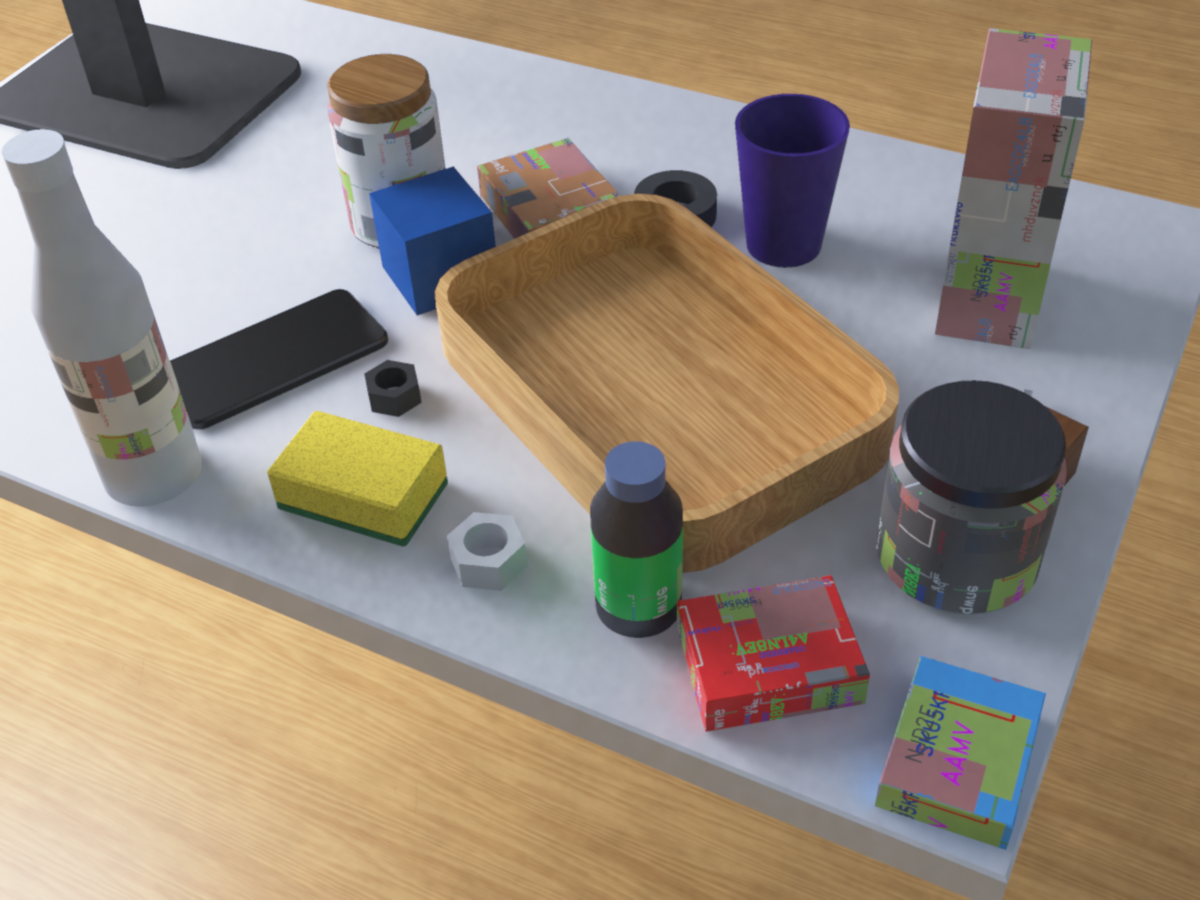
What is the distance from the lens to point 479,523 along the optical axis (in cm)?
80.3

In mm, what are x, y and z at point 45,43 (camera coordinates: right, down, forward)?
(-1022, -750, 2634)

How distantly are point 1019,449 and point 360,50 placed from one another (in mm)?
733

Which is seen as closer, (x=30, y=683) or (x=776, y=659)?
(x=776, y=659)

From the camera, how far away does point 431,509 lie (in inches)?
33.08

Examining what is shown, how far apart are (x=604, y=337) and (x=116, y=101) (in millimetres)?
496

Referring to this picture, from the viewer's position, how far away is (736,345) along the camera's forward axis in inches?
36.57

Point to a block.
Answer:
(429, 232)

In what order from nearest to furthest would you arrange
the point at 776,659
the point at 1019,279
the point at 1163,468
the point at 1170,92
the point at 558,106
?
the point at 776,659
the point at 1019,279
the point at 558,106
the point at 1163,468
the point at 1170,92

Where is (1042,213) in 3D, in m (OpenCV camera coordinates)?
(0.263, -0.140, 0.848)

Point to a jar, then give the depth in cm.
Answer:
(381, 130), 94.3 cm

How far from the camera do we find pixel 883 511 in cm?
77.4

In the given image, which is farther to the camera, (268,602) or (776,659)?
(268,602)

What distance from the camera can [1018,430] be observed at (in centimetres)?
73.1

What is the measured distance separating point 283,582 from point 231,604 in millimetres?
916

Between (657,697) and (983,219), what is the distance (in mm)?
356

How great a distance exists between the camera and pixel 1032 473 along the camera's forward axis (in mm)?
709

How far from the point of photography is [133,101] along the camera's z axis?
115.0 centimetres

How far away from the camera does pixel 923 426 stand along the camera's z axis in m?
0.735
